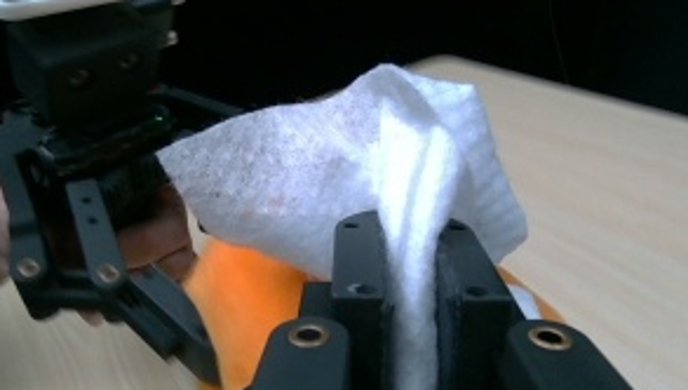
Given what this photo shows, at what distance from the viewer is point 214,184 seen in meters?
0.115

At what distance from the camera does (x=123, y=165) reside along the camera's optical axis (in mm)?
188

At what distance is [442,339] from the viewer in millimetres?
79

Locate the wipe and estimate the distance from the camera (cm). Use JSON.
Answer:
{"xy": [367, 158], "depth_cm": 10.7}

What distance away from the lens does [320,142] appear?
4.39 inches

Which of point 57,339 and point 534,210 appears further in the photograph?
point 534,210

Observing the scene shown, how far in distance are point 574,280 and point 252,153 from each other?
0.271m

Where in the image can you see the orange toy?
(240, 287)

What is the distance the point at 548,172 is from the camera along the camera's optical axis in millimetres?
433

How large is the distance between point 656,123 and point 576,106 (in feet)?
0.259

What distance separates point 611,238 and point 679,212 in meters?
0.061

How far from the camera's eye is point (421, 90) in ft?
0.351

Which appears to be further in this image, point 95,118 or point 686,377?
point 686,377

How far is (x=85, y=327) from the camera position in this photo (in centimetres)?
34.1

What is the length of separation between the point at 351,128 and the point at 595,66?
1.716 metres

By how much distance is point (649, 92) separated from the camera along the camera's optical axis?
1538 millimetres

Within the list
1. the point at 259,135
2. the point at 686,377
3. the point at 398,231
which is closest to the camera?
the point at 398,231

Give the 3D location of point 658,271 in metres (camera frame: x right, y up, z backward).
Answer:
(0.197, -0.048, -0.315)

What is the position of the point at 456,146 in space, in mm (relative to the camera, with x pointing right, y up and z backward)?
(22, 9, -100)
